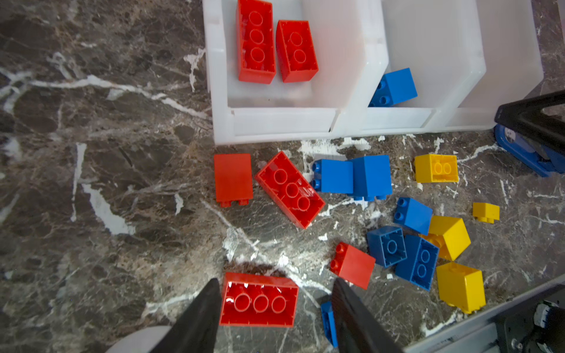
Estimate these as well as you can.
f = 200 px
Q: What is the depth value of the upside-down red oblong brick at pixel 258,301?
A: about 16.7 cm
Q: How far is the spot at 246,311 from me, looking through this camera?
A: about 16.4 cm
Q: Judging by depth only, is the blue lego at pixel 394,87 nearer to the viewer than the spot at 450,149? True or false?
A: true
